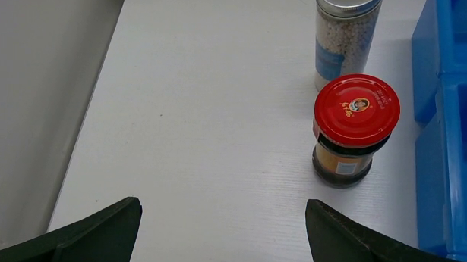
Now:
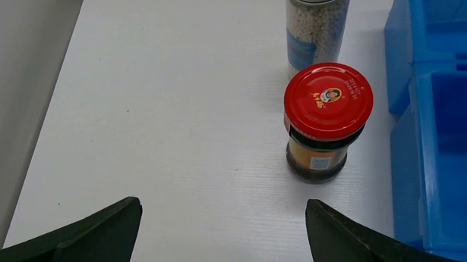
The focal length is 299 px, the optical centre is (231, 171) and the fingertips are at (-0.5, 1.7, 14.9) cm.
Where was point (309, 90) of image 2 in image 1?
[338, 100]
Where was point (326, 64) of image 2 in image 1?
[355, 76]
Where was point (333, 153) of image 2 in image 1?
[359, 159]
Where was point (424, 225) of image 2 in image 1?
[447, 230]
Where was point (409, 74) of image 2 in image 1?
[436, 84]
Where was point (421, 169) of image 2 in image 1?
[445, 177]
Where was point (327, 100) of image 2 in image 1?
[355, 109]
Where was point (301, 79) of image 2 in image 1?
[331, 90]
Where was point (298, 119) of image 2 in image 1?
[327, 126]
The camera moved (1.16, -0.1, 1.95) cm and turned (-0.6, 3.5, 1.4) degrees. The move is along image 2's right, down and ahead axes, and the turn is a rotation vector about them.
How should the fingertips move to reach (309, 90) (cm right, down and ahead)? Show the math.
Match in image 1: (338, 100)
Lens distortion: small
Corrected for the turn = (338, 100) rotated by (0.6, -3.5, -1.4) degrees = (316, 96)
Parallax in x = 316 - 309 = 7 px, too small to triangulate
Estimated depth ~ 22.9 cm
Right of the camera = (x - centre x) * depth / focal length = (309 - 231) * 22.9 / 299 = 6.0 cm
Down from the camera = (y - centre y) * depth / focal length = (90 - 171) * 22.9 / 299 = -6.2 cm
Offset = (right, down, depth) - fingertips = (6.0, -6.2, 22.9) - (-0.5, 1.7, 14.9) = (6.5, -7.9, 8.0) cm
Between the fingers? no
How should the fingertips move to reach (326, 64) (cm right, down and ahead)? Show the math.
Match in image 1: (355, 76)
Lens distortion: small
Corrected for the turn = (355, 76) rotated by (0.6, -3.5, -1.4) degrees = (332, 72)
Parallax in y = 72 - 64 = 8 px, too small to triangulate
Estimated depth ~ 23.5 cm
Right of the camera = (x - centre x) * depth / focal length = (326 - 231) * 23.5 / 299 = 7.5 cm
Down from the camera = (y - centre y) * depth / focal length = (64 - 171) * 23.5 / 299 = -8.4 cm
Offset = (right, down, depth) - fingertips = (7.5, -8.4, 23.5) - (-0.5, 1.7, 14.9) = (8.0, -10.1, 8.6) cm
Between the fingers? no
